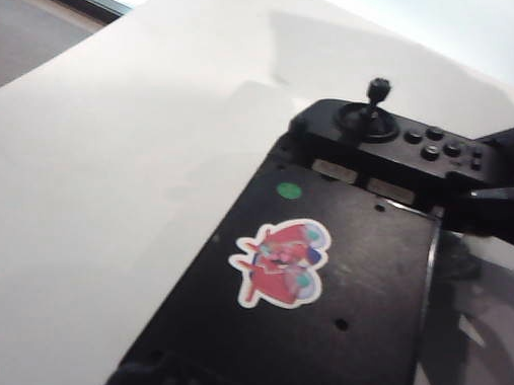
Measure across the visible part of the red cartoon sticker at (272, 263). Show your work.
Real span ≈ 3.5 cm
Edge pixels: (230, 263), (324, 263)
Span in pixels = 324 − 230 = 94 px
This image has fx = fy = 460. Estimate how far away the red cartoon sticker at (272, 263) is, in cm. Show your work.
Distance from the camera = focal length × real span / span in pixels = 460 × 3.5 / 94 = 17.1 cm
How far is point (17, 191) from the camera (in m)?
0.19
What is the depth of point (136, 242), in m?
0.19
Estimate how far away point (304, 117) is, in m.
0.22
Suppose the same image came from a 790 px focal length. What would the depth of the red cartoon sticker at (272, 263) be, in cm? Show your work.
Distance from the camera = focal length × real span / span in pixels = 790 × 3.5 / 94 = 29.4 cm
